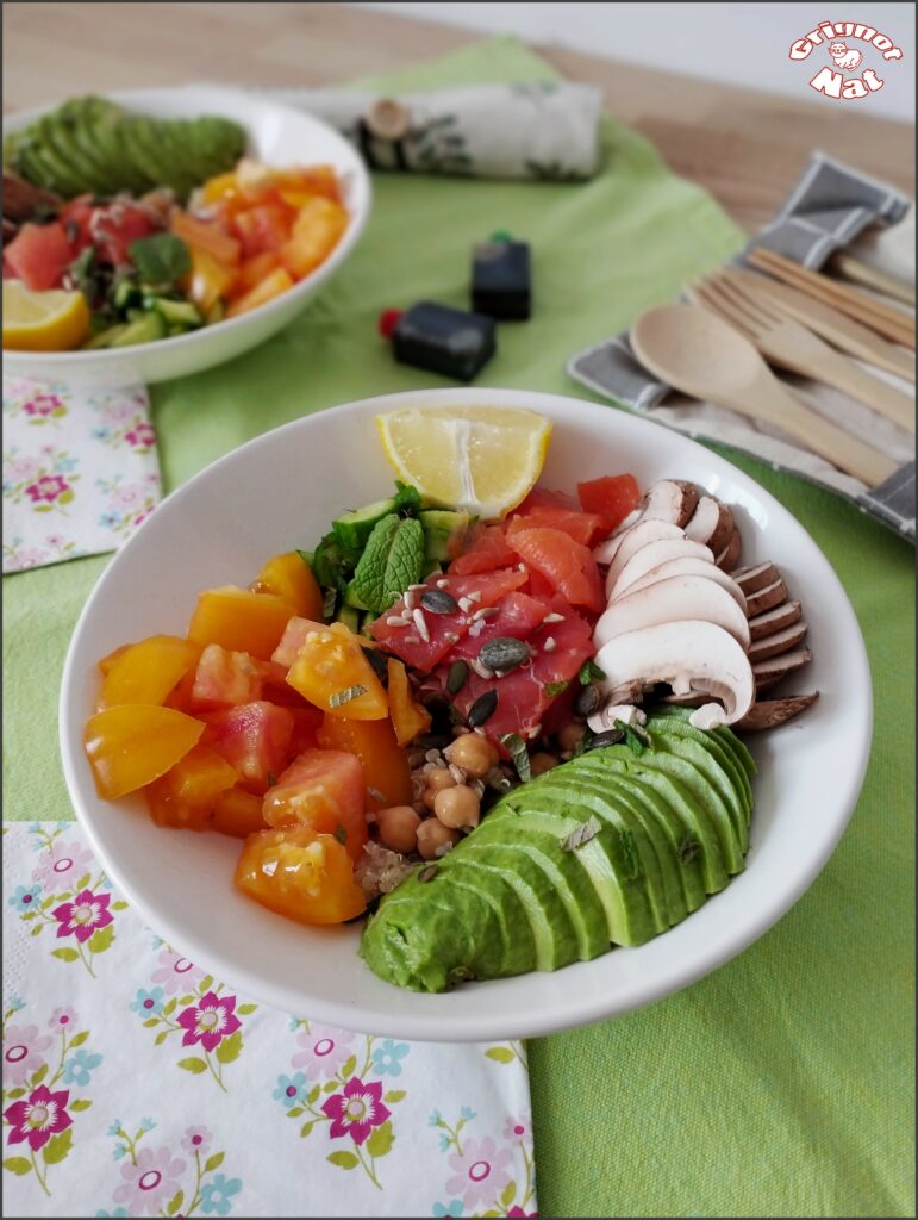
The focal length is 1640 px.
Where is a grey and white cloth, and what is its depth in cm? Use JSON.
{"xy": [809, 244], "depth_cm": 75.0}
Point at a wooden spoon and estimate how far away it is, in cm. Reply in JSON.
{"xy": [743, 385], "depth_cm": 67.8}
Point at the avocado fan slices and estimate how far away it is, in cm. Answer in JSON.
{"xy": [573, 863], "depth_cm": 47.9}
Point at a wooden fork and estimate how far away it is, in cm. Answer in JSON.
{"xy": [801, 347], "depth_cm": 69.3}
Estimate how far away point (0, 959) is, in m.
0.53
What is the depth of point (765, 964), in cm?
53.2
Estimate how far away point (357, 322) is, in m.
0.76
